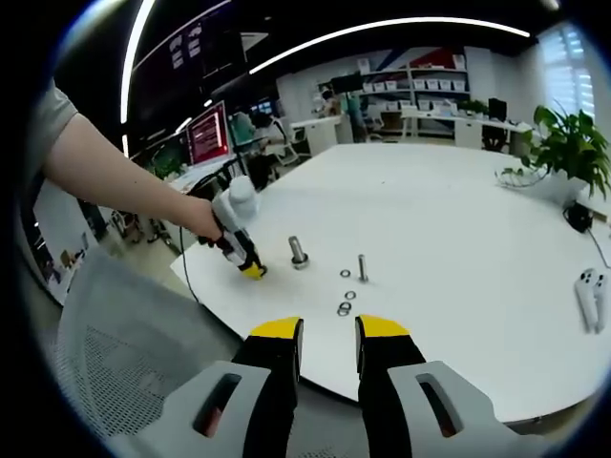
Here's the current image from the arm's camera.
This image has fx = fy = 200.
The stud at (298,252) is how far from pixel (279,155)? [centimetres] Just the number. Answer: 234.4
Depth-wise, the stud at (298,252) or pixel (162,255): which comes first? Answer: stud at (298,252)
Please tell me whether the tabletop at (458,229) or pixel (449,189) is farther from the camera. Answer: pixel (449,189)
Based on this photo, what's the distance between pixel (389,293) and the tabletop at (458,229)? [centimetres] Just the number. Answer: 23.4
Which one's nearer, pixel (389,293) or pixel (302,154)? Answer: pixel (389,293)
